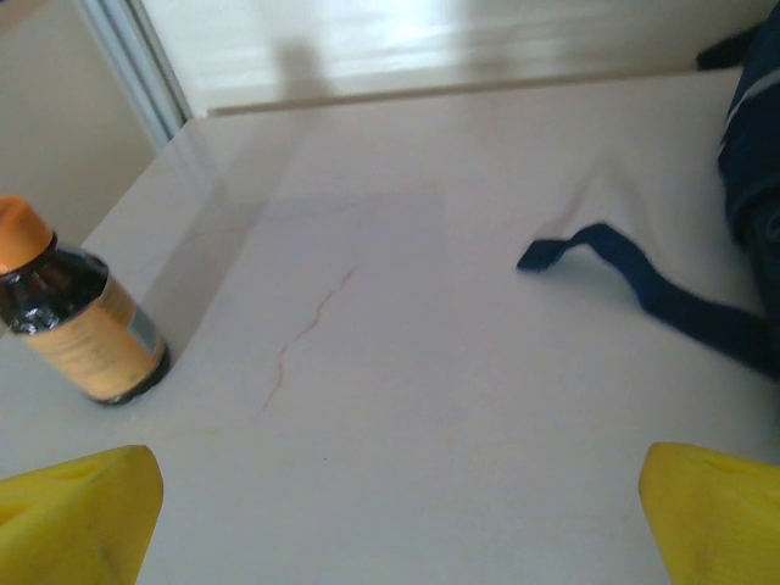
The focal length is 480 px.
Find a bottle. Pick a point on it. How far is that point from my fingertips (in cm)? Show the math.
Where the fingertips would meet: at (399, 467), depth ~ 9.3 cm
Bottle: at (63, 304), depth ~ 19.2 cm
Forward = object depth - fingertip depth = 19.2 - 9.3 = 9.9 cm
Right of the fingertips ~ -13.4 cm
Down from the fingertips ~ -2.9 cm
Total distance = sqrt(forward**2 + right**2 + down**2) = sqrt(9.9**2 + (-13.4)**2 + (-2.9)**2) = 16.9 cm
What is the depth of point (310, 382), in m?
0.227
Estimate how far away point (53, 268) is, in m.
0.188
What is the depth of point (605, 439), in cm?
18.6
